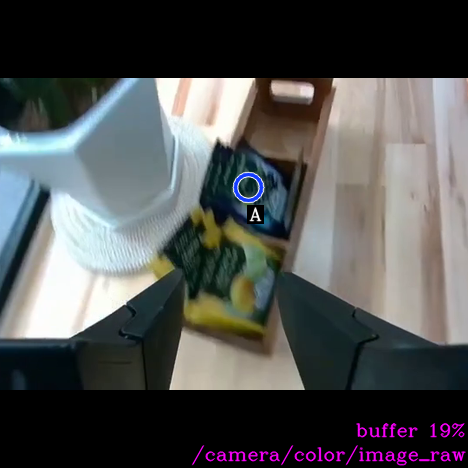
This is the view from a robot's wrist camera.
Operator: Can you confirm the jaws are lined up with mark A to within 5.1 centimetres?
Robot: yes
